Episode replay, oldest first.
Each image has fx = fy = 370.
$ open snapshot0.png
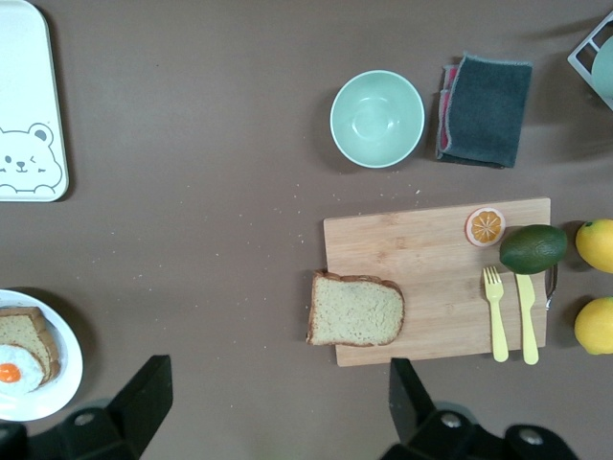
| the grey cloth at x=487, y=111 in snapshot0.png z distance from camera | 20 in |
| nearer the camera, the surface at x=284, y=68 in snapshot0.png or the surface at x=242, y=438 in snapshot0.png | the surface at x=284, y=68 in snapshot0.png |
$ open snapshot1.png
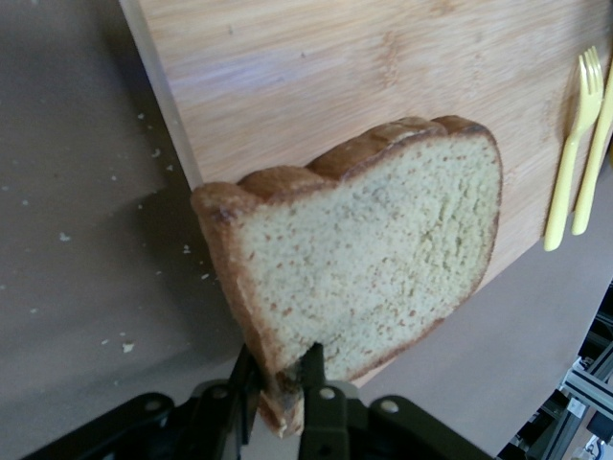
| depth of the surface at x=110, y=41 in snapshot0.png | 20 in |
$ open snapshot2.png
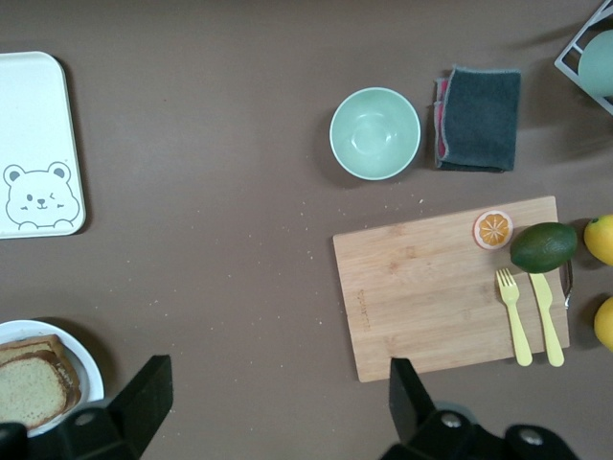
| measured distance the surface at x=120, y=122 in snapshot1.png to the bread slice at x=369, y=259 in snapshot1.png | 4 in |
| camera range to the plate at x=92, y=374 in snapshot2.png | 23 in |
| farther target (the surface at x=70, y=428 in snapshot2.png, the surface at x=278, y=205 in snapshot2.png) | the surface at x=278, y=205 in snapshot2.png |
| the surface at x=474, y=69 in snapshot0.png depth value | 20 in |
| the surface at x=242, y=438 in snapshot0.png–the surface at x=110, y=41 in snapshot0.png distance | 26 in |
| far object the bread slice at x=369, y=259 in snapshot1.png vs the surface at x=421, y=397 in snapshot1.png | the surface at x=421, y=397 in snapshot1.png |
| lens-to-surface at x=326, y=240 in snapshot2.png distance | 22 in |
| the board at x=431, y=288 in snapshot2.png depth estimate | 22 in |
